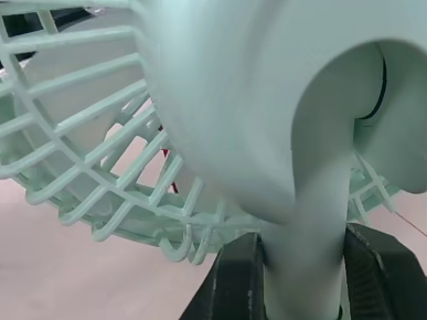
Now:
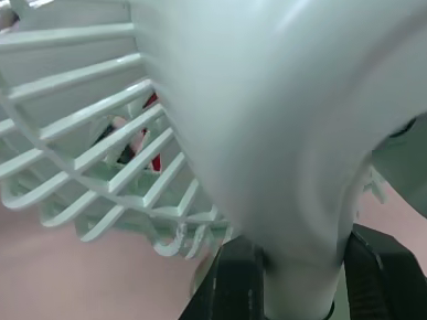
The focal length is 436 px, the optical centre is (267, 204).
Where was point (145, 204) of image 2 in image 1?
moved
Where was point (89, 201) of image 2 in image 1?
moved
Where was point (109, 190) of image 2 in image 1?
moved
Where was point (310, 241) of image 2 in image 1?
moved
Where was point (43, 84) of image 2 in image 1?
moved
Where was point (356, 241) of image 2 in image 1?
on the gripper
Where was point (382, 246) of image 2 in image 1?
on the gripper
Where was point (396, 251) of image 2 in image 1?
on the gripper
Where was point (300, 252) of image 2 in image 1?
moved
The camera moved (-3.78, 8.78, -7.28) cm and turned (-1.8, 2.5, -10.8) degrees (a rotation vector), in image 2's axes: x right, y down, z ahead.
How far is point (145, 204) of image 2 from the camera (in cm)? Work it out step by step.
Same point in image 1: it moved, so can't triangulate
Depth by eye ≈ 8.6 cm
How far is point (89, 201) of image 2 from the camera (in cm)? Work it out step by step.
Same point in image 1: it moved, so can't triangulate
Depth by eye ≈ 8.1 cm
